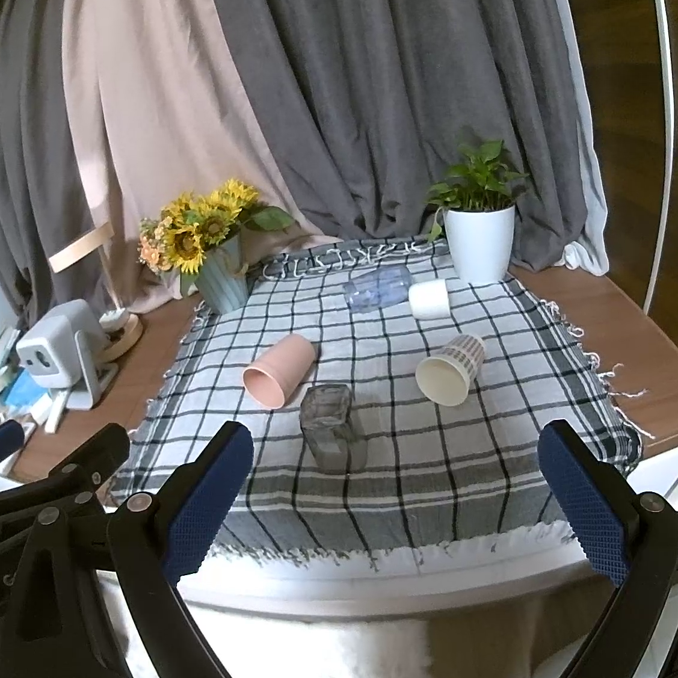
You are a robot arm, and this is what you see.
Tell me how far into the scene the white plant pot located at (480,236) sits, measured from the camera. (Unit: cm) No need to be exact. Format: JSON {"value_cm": 66}
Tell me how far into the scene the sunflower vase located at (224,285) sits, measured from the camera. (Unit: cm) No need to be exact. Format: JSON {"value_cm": 73}
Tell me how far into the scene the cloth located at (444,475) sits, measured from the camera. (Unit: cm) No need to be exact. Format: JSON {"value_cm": 38}
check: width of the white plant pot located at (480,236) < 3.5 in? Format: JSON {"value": false}
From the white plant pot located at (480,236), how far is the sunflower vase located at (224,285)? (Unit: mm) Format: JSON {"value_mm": 535}
